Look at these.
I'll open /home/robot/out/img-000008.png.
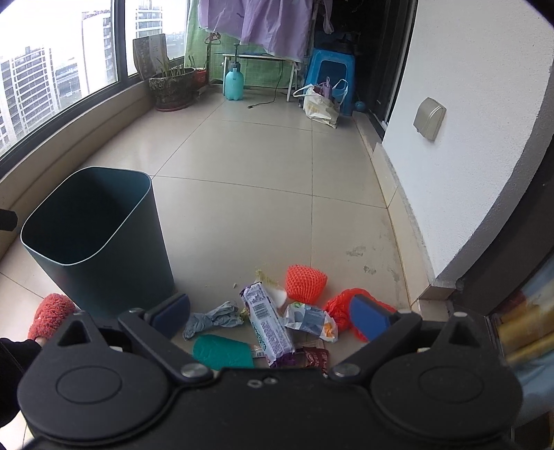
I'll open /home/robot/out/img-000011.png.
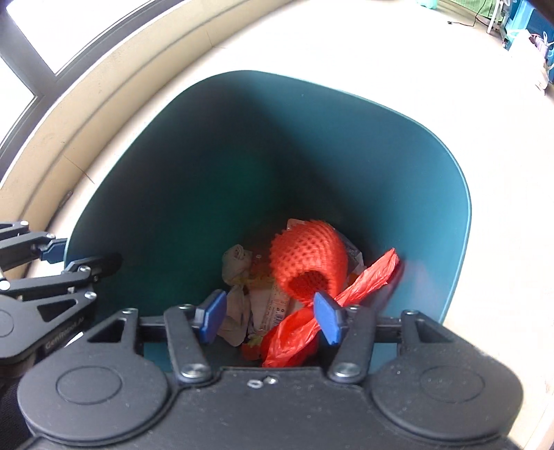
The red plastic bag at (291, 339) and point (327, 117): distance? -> 18.9 cm
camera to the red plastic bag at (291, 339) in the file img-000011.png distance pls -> 22.4 cm
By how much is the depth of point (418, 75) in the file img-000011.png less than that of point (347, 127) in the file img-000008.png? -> 83.0 cm
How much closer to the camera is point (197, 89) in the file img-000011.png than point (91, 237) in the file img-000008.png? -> 28.7 cm
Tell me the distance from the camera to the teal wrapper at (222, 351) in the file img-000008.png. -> 45.0 cm
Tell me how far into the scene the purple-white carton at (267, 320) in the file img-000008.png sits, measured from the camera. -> 47.0 cm
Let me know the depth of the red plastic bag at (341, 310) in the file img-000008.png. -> 51.0 cm
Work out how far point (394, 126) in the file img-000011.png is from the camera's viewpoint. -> 13.7 cm
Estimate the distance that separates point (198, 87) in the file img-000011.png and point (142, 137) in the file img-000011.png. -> 6.1 cm
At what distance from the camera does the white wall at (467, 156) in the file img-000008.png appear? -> 42.6 cm
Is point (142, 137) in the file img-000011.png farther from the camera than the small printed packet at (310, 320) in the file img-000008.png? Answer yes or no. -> No
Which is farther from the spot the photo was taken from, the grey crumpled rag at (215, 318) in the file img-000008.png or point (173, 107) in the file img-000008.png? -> Point (173, 107) in the file img-000008.png
